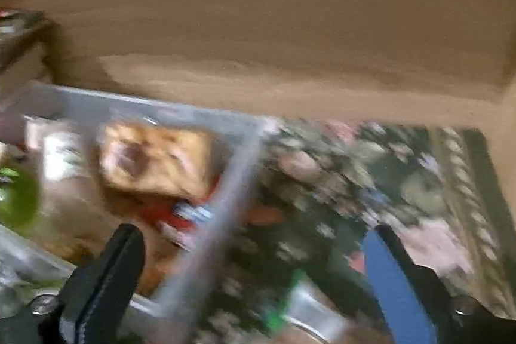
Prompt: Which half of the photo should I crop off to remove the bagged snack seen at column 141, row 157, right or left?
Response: left

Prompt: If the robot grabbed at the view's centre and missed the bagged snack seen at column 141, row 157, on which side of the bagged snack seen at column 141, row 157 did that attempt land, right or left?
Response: right

